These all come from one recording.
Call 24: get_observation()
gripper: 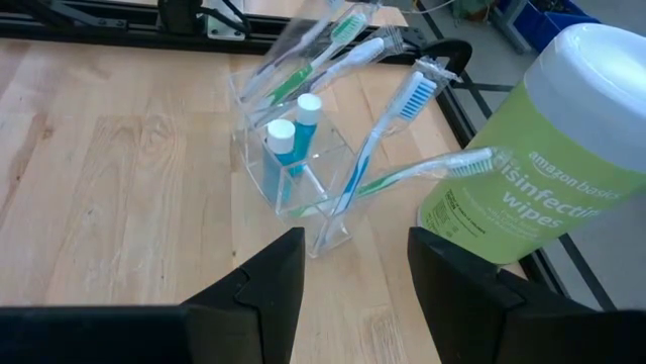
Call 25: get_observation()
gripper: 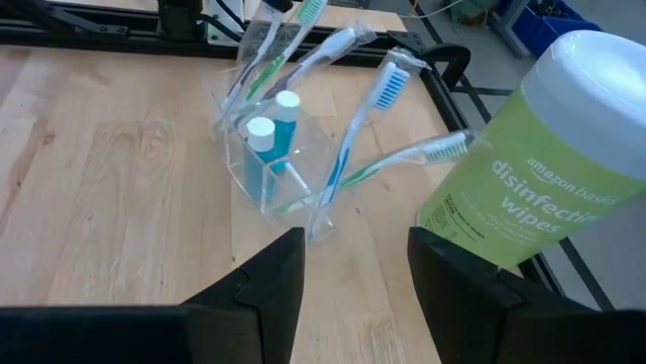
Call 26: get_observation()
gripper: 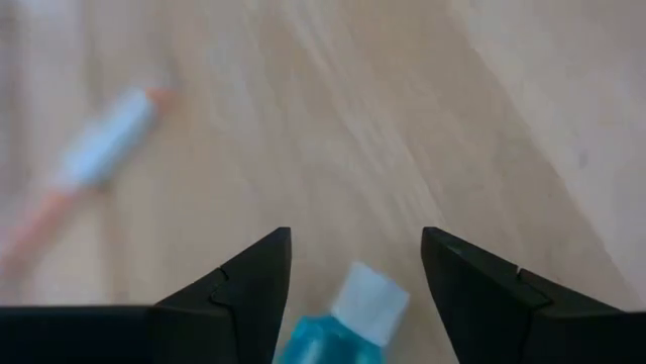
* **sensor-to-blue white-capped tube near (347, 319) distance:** 12.3 cm
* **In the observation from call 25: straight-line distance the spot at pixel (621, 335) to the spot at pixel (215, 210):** 31.8 cm
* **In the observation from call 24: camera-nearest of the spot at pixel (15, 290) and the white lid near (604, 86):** the white lid near (604, 86)
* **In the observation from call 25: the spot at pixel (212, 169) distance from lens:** 35.0 cm
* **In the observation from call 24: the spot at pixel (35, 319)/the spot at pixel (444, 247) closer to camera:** the spot at pixel (35, 319)
